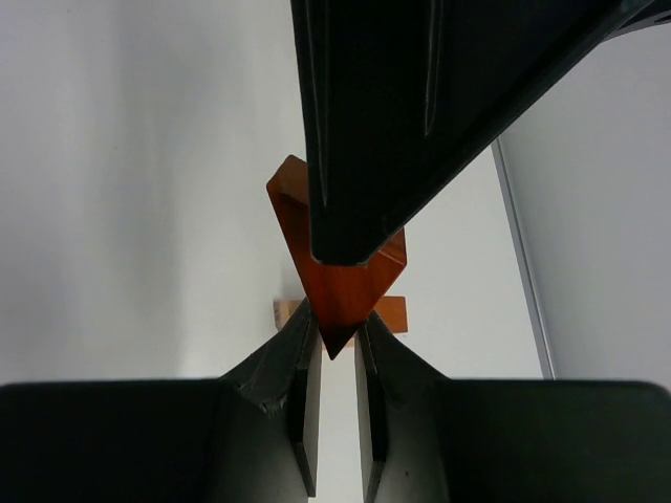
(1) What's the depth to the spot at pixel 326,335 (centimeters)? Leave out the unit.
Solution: 11.6
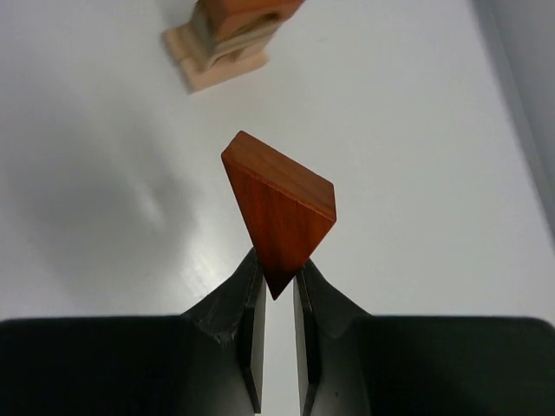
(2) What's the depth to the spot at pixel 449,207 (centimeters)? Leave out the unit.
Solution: 41.4
